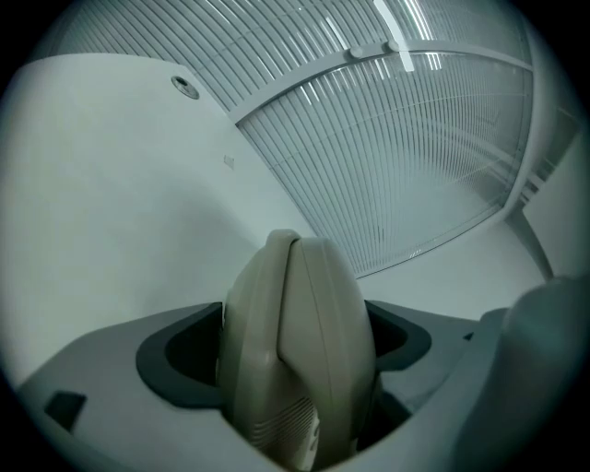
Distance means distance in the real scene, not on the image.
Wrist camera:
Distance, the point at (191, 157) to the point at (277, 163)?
0.279 m.
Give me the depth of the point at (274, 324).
0.059 m.
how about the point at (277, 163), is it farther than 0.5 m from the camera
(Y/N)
N.
